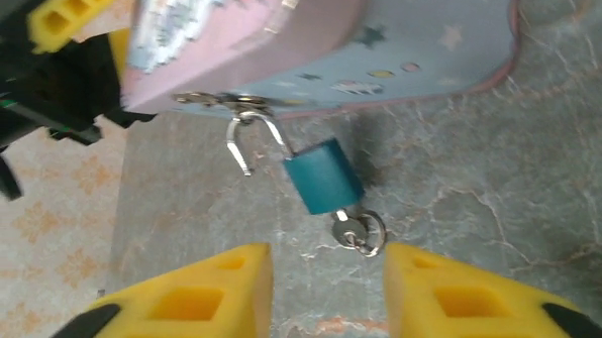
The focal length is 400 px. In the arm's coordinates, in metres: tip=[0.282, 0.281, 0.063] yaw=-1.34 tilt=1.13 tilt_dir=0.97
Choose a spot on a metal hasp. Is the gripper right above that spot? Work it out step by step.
Metal hasp: pixel (246, 103)
Spot straight below the gripper: (454, 253)
Error right in the image ≈ -0.049 m
Error up in the image ≈ 0.050 m
Image right, in the arm's axes = (cos(yaw), sin(yaw)) = (cos(-1.34), sin(-1.34)) = (0.229, -0.973)
Image up, in the arm's axes = (-sin(yaw), cos(yaw)) = (0.973, 0.229)
Move = error right · image right + error up · image up = -0.049 · (0.229, -0.973) + 0.050 · (0.973, 0.229) = (0.037, 0.059) m
New position = tip + move = (0.282, 0.281) + (0.037, 0.059) = (0.319, 0.340) m
Length of the move = √(0.037² + 0.059²) = 0.070 m
Lined up (within 0.02 m)? 0.070 ≥ 0.02, so no
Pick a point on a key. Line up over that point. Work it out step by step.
Key: pixel (348, 223)
Spot straight below the gripper: (454, 253)
Error right in the image ≈ -0.041 m
Error up in the image ≈ 0.009 m
Image right, in the arm's axes = (cos(yaw), sin(yaw)) = (cos(-1.34), sin(-1.34)) = (0.229, -0.973)
Image up, in the arm's axes = (-sin(yaw), cos(yaw)) = (0.973, 0.229)
Move = error right · image right + error up · image up = -0.041 · (0.229, -0.973) + 0.009 · (0.973, 0.229) = (-0.001, 0.042) m
New position = tip + move = (0.282, 0.281) + (-0.001, 0.042) = (0.281, 0.323) m
Length of the move = √((-0.001)² + 0.042²) = 0.042 m
Lined up before moving (within 0.02 m)? 0.042 ≥ 0.02, so no
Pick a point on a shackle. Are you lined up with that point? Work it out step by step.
Shackle: pixel (255, 138)
Spot straight below the gripper: (454, 253)
Error right in the image ≈ -0.135 m
Error up in the image ≈ 0.058 m
Image right, in the arm's axes = (cos(yaw), sin(yaw)) = (cos(-1.34), sin(-1.34)) = (0.229, -0.973)
Image up, in the arm's axes = (-sin(yaw), cos(yaw)) = (0.973, 0.229)
Move = error right · image right + error up · image up = -0.135 · (0.229, -0.973) + 0.058 · (0.973, 0.229) = (0.026, 0.145) m
New position = tip + move = (0.282, 0.281) + (0.026, 0.145) = (0.308, 0.426) m
Length of the move = √(0.026² + 0.145²) = 0.147 m
Lined up (within 0.02 m)? 0.147 ≥ 0.02, so no
